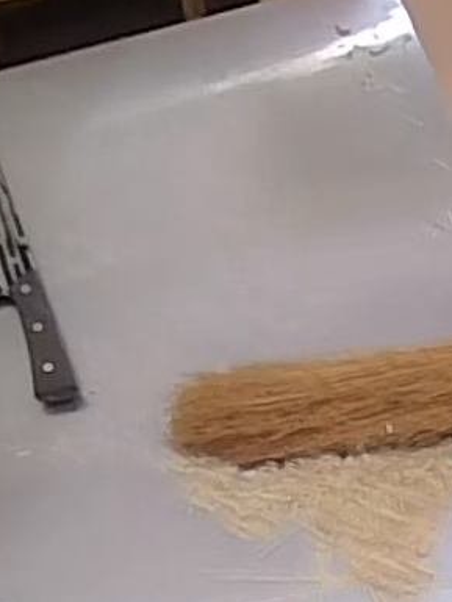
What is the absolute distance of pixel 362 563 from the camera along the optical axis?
65.7 centimetres

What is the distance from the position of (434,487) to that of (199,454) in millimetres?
176

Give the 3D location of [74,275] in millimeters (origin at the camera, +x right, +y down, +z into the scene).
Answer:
(-129, -20, 834)

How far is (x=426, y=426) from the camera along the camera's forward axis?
2.194 feet

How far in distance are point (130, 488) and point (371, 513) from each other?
0.183 meters

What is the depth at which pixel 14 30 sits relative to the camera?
2043 millimetres

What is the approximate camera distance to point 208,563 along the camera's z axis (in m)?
0.673

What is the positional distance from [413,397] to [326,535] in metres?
0.117

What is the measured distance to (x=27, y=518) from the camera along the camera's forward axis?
2.356 feet

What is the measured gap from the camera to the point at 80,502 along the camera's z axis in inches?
28.43

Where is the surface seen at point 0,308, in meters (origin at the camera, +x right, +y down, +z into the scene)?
(-0.187, 0.008, 0.817)

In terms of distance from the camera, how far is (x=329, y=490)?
69.0 cm

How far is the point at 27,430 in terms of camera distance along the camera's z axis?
76.7 cm

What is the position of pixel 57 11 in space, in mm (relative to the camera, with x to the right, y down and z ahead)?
(-337, -576, 2035)

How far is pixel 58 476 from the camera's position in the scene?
2.424 ft
